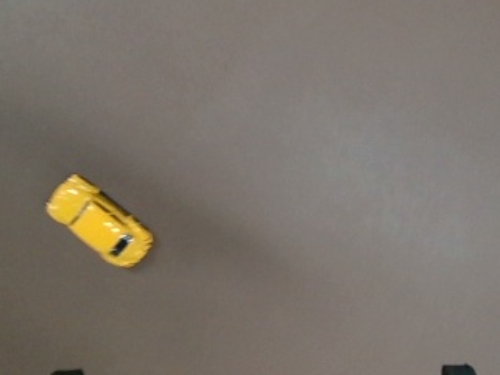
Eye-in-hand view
Would a 11 cm slot accommodate the car widthwise?
yes
Measure the car for me, longest side. Give it in cm. No need to be exact.
11
What's the depth to the car (cm)? No need to be exact.
57
